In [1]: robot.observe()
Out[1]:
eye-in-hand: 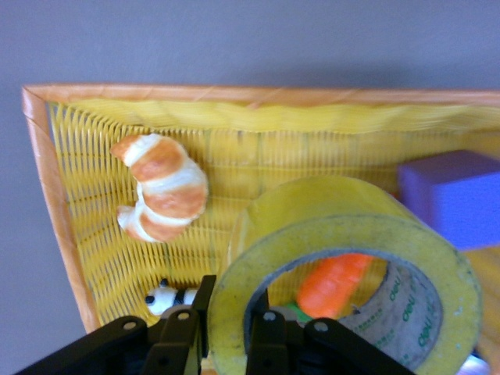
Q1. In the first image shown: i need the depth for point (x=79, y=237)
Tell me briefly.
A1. 25.9 cm from the camera.

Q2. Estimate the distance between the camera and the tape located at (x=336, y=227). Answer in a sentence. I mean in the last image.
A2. The tape located at (x=336, y=227) sits about 11.2 cm away.

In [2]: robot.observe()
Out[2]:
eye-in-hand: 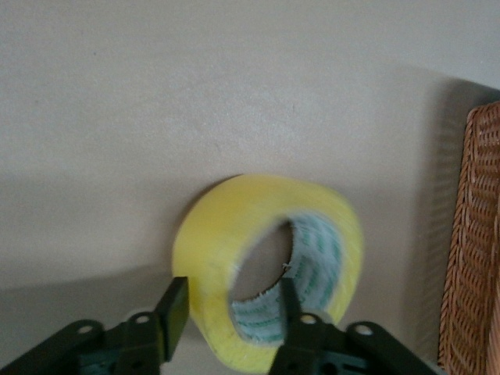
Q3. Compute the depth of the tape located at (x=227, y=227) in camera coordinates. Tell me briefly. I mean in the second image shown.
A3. Estimated at 15.6 cm.

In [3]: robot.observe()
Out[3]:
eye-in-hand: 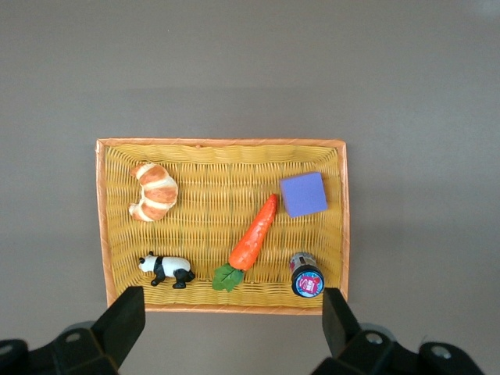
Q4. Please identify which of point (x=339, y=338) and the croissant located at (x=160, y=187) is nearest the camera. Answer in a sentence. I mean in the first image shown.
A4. It's point (x=339, y=338).

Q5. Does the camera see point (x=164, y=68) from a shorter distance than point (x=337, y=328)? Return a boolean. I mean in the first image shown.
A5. false

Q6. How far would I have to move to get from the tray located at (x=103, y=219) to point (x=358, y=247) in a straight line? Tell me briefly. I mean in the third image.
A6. roughly 44.0 cm

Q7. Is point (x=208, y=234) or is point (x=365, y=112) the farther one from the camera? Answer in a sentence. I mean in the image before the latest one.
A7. Point (x=365, y=112), it's more distant.

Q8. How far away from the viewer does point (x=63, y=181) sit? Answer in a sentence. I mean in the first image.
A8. The camera is 23.9 cm from point (x=63, y=181).

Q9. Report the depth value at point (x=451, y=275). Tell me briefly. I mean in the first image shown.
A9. Close to 11.5 cm.

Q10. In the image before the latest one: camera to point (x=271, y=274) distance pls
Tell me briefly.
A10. Estimated at 22.0 cm.

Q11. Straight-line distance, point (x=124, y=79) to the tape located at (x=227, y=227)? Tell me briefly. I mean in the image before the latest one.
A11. About 10.0 cm, straight-line.

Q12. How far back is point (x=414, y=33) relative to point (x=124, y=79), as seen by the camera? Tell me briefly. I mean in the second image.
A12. About 9.0 cm further away.

